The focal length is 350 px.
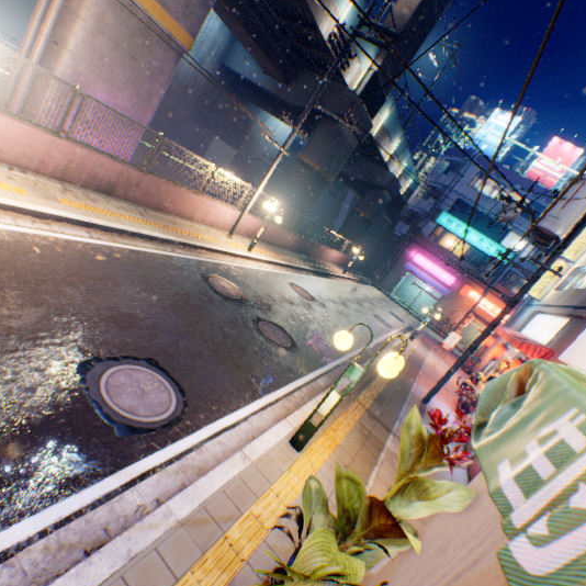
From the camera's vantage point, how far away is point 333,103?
1984 centimetres

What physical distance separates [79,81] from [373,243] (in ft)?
213

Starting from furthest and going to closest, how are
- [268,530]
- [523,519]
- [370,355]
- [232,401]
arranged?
[370,355]
[232,401]
[268,530]
[523,519]

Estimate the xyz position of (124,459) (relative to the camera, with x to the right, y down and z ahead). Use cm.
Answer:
(-186, 184, 388)

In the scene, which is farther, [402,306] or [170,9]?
[402,306]

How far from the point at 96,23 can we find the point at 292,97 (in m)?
13.9

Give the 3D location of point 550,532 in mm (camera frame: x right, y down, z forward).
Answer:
(372, 346, 502)

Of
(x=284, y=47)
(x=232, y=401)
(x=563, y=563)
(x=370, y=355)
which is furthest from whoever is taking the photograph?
(x=284, y=47)

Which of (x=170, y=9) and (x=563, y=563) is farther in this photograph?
(x=170, y=9)

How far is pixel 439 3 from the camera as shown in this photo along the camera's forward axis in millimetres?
19809

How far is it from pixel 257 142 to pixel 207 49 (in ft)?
29.1

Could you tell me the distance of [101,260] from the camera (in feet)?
24.0

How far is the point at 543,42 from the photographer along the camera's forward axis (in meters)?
3.02

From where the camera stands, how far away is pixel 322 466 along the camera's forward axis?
5462 millimetres

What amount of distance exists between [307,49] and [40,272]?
17.9m

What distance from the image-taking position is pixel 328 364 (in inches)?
390

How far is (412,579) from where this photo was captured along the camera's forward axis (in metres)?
2.61

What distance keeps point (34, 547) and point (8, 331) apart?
106 inches

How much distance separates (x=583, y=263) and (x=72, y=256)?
2234 centimetres

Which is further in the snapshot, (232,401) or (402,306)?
(402,306)

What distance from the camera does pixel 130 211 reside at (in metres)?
10.3

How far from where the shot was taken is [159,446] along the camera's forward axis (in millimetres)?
4291

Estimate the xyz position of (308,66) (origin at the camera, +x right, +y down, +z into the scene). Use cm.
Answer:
(91, -1279, 1993)
